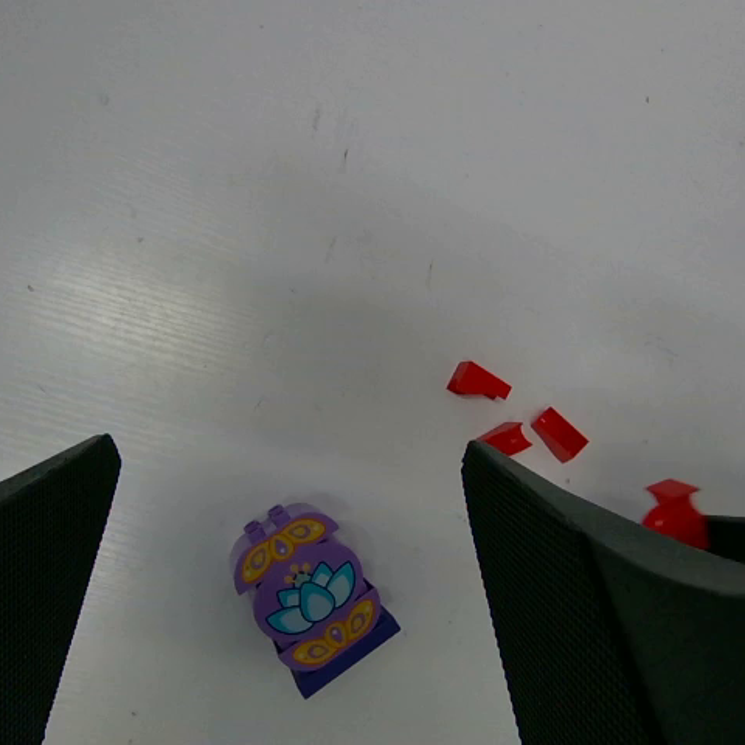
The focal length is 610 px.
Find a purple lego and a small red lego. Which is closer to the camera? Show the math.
Purple lego: at (322, 613), depth ~ 32.3 cm
Small red lego: at (559, 435), depth ~ 37.9 cm
Depths: 32.3 < 37.9
Closer: purple lego
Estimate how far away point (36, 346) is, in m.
0.330
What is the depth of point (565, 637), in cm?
8.9
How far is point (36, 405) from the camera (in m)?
0.328
